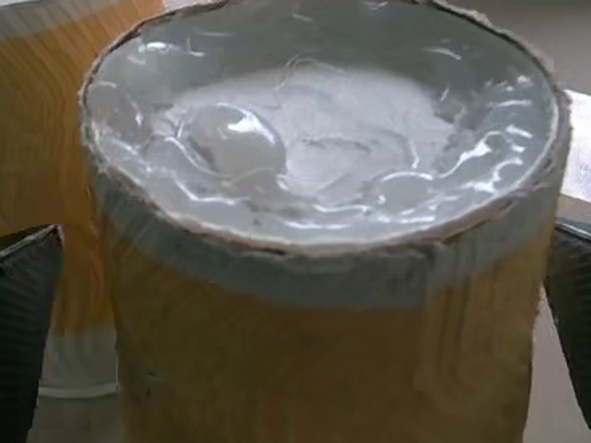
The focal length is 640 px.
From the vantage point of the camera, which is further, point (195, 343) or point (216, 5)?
point (216, 5)

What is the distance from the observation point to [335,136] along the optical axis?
71 mm

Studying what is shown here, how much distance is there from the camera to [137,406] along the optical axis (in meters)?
0.072

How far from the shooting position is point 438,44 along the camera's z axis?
8.0 cm

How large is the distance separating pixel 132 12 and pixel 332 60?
0.146ft

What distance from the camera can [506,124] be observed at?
6.8cm

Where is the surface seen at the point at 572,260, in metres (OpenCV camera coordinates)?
(0.037, 0.005, 0.089)

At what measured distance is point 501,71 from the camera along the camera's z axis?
0.243ft

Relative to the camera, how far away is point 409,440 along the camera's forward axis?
0.068m

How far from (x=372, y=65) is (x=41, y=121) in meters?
0.057

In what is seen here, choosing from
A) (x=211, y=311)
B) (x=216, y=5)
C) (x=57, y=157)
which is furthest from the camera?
(x=57, y=157)

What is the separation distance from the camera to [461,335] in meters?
0.064

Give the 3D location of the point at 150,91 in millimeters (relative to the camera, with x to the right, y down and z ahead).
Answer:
(-18, -16, 75)

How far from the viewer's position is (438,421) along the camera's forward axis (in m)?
0.069

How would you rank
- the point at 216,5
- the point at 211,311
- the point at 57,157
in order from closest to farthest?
the point at 211,311
the point at 216,5
the point at 57,157

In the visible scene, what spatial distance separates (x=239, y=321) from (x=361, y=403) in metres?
0.014

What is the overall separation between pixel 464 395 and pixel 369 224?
0.074 ft

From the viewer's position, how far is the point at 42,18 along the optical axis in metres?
0.095

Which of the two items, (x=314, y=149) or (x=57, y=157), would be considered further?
(x=57, y=157)

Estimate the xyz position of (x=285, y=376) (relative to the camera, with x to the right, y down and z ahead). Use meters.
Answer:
(-0.001, 0.015, 0.062)

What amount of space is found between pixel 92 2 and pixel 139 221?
2.13 inches
